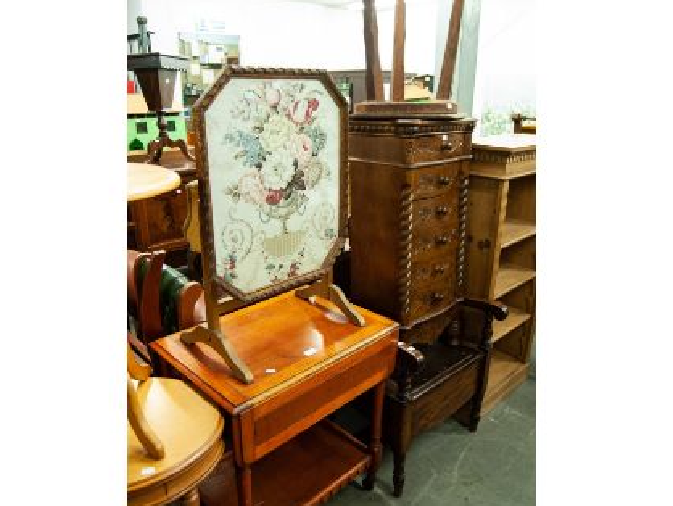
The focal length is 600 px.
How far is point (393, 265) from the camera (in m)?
2.27
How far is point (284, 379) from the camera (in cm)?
177.1
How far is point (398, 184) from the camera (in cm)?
216.6
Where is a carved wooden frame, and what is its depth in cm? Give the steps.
Location: (205, 178)
Edge pixels: (261, 298), (268, 68)
Size in pixels = √((268 - 261)² + (298 - 68)²) = 230 px
True size ≈ 60.9 cm
Distance = focal length · true size / size in pixels = 600 · 60.9 / 230 = 158.9 cm
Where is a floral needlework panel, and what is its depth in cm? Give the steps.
Location: (272, 179)
Edge pixels: (268, 286), (277, 79)
Size in pixels = √((277 - 268)² + (286 - 79)²) = 207 px
True size ≈ 61.3 cm
Distance = focal length · true size / size in pixels = 600 · 61.3 / 207 = 177.7 cm
